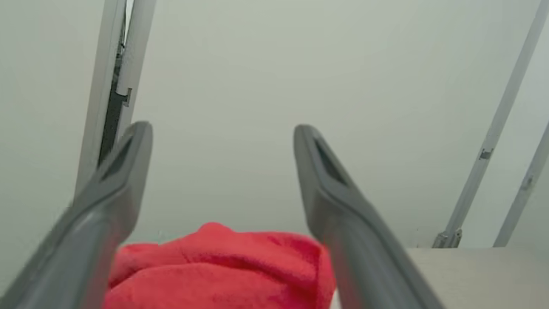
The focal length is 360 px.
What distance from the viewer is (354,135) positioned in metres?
0.896

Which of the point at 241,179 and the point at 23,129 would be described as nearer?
the point at 23,129

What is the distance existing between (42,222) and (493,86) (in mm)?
1185

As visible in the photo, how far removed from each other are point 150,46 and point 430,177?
0.884 m

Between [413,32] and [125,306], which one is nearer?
[125,306]

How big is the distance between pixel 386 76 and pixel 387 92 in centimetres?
4.2

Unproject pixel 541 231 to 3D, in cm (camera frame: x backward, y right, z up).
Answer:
(-110.4, 73.6, -20.9)

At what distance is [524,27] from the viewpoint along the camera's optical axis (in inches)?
41.42

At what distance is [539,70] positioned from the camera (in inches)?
42.66

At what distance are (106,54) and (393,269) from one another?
59.0 cm

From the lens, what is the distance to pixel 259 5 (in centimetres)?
64.1

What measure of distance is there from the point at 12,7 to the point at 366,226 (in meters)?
0.586

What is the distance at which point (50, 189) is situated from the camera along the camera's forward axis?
58.7 centimetres

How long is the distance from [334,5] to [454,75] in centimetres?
44.4

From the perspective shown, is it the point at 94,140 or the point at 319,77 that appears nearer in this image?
the point at 94,140

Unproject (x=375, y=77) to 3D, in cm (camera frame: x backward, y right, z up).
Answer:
(-85.3, 22.9, 17.6)

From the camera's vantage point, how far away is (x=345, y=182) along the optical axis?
0.090 m

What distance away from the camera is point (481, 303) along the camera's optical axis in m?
0.544

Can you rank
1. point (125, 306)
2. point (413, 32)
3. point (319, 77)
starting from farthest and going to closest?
point (413, 32), point (319, 77), point (125, 306)

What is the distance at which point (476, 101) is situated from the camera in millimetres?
1077

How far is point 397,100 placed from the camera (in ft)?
3.020

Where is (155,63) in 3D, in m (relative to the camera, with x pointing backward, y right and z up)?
(-0.593, -0.205, 0.155)

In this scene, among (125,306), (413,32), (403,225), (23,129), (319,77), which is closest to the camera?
(125,306)
